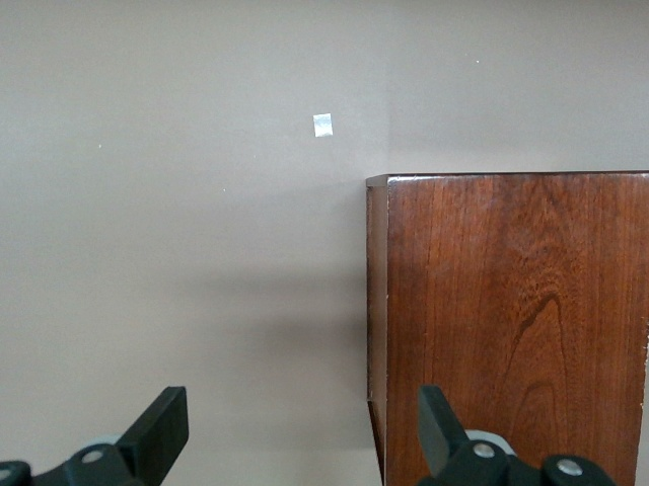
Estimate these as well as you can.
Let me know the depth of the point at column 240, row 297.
0.579 metres
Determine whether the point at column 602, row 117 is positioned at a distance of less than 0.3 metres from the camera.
No
